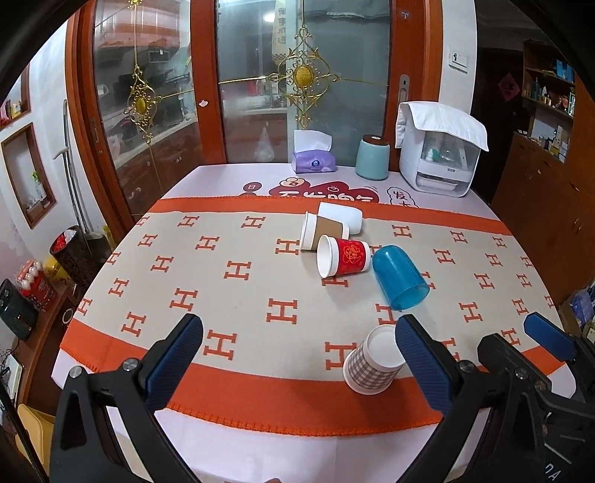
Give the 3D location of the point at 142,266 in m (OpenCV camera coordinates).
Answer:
(-0.332, 0.031, 0.414)

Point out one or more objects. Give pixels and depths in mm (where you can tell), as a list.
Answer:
- tissue box (313, 161): 703 mm
- teal canister (372, 158): 653 mm
- blue plastic cup (399, 277): 326 mm
- brown-sleeved cup (324, 230): 407 mm
- bin (73, 256)
- grey checked paper cup (372, 362): 208 mm

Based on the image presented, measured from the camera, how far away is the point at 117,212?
40.52 inches

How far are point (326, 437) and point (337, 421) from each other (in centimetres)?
2.5

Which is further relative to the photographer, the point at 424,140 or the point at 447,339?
the point at 424,140

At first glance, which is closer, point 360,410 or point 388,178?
point 360,410

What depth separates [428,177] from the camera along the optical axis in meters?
0.62

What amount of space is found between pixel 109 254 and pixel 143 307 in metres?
1.27

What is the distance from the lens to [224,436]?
0.664ft

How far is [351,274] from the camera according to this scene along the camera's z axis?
0.40 metres

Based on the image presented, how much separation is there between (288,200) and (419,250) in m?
0.35

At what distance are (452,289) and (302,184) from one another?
1.634 feet

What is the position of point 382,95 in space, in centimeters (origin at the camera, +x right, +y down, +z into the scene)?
(30.2, -55.1, 62.7)

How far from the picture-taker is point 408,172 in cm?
66.1

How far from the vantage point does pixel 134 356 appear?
268 millimetres

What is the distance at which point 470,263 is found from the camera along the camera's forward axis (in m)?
0.42

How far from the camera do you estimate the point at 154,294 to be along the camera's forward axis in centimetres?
36.3

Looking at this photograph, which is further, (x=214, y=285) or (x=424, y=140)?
(x=424, y=140)
